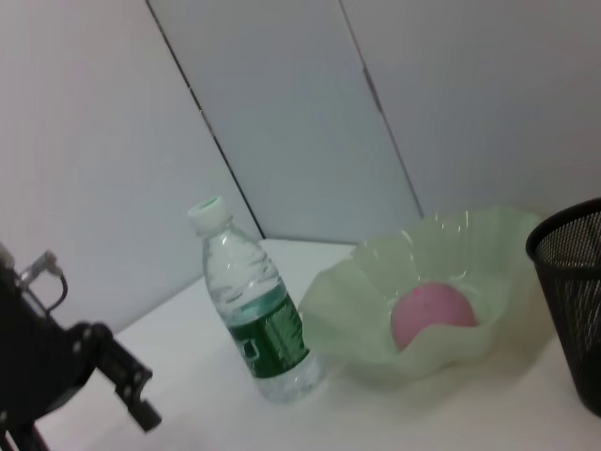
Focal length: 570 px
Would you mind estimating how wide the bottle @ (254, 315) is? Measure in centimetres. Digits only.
5.8
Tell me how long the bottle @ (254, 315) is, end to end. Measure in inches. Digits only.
7.1
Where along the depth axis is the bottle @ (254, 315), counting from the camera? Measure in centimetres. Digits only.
45.2
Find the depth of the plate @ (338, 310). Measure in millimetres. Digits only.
515
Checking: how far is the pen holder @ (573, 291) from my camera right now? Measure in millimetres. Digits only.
295
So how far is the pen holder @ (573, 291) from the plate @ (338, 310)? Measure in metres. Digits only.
0.249
